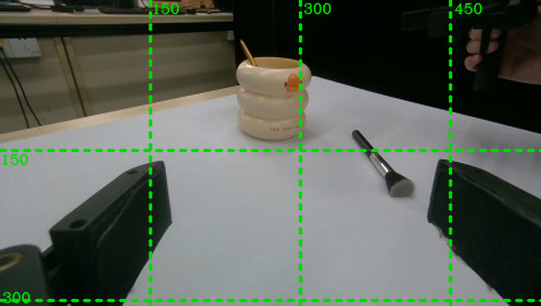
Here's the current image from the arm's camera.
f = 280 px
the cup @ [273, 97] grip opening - 98 mm
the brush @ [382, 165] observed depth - 325 mm
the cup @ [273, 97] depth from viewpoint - 357 mm
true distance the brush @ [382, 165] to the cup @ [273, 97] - 157 mm
